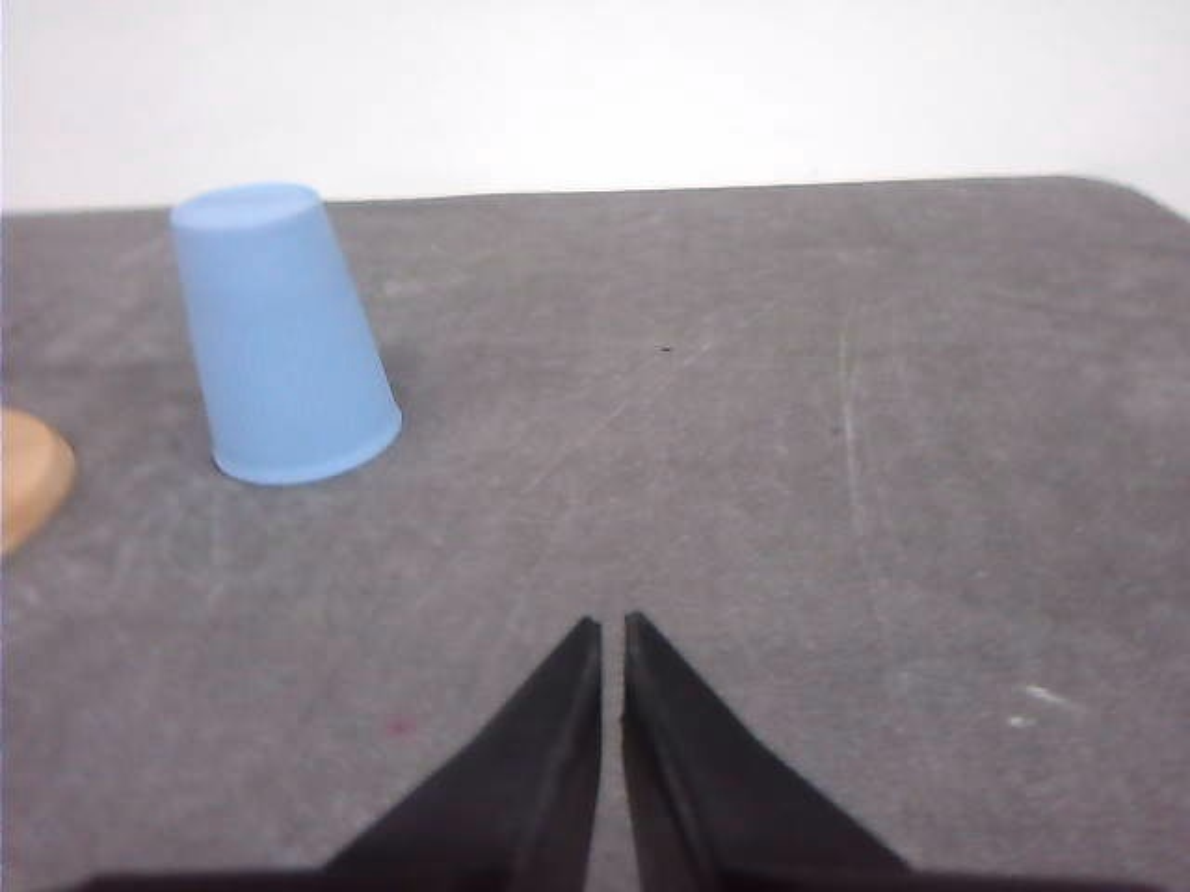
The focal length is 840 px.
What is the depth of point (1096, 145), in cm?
67.1
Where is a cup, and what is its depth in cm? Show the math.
Pixel: (300, 400)
Endpoints: (258, 184), (315, 479)
Span in pixels = √((315 - 258)² + (479 - 184)²) = 300 px
True span ≈ 12.4 cm
Distance = focal length · true span / span in pixels = 840 · 12.4 / 300 = 34.7 cm
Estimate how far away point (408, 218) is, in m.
0.653
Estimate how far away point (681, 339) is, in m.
0.463
